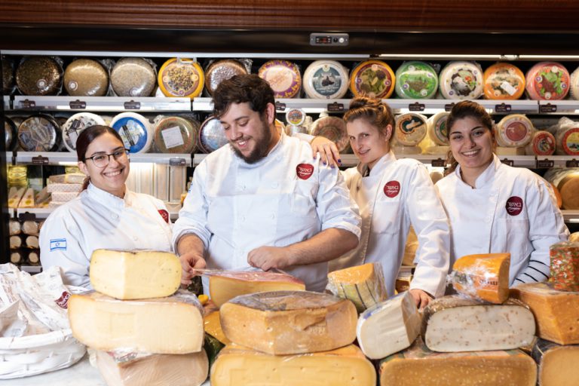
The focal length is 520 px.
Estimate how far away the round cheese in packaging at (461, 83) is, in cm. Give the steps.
Edge pixels: (438, 80), (483, 80)
True span ≈ 31.3 cm
Apparent span = 483 - 438 = 45 px
Distance from the camera = focal length × true span / apparent span = 520 × 31.3 / 45 = 361.7 cm
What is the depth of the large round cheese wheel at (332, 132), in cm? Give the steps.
Edge pixels: (312, 125), (349, 147)
True span ≈ 30.6 cm
Apparent span = √((349 - 312)² + (147 - 125)²) = 43 px
Distance from the camera = focal length × true span / apparent span = 520 × 30.6 / 43 = 370.0 cm
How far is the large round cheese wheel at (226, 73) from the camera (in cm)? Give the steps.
Edge pixels: (205, 89), (244, 64)
True span ≈ 32.2 cm
Apparent span = √((244 - 205)² + (89 - 64)²) = 46 px
Distance from the camera = focal length × true span / apparent span = 520 × 32.2 / 46 = 364.0 cm
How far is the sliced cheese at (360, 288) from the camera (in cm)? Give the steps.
Edge pixels: (326, 289), (383, 275)
True span ≈ 13.6 cm
Apparent span = √((383 - 326)² + (289 - 275)²) = 59 px
Distance from the camera = focal length × true span / apparent span = 520 × 13.6 / 59 = 119.9 cm
